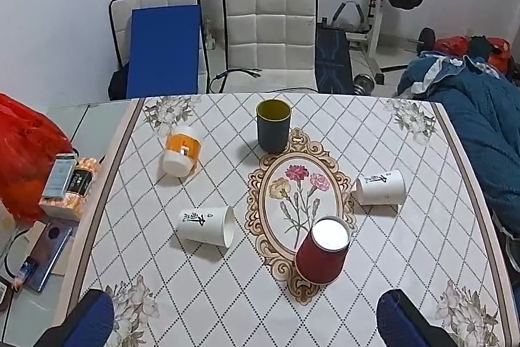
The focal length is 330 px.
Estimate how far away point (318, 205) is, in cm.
64.3
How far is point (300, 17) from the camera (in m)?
1.253
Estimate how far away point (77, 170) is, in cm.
65.2
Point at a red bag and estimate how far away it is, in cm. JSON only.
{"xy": [11, 143], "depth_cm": 57.6}
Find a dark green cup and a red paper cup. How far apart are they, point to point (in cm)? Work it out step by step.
Dark green cup: pixel (272, 113), depth ≈ 68.5 cm
Red paper cup: pixel (319, 261), depth ≈ 49.7 cm
Offset in the image plane ≈ 28.4 cm
Depth offset = 68.5 - 49.7 = 18.8 cm
Straight-line distance = √(offset in the image plane² + depth offset²) = √(28.4² + 18.8²) = 34.1 cm
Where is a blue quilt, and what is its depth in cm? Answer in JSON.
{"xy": [514, 172], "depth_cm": 107.4}
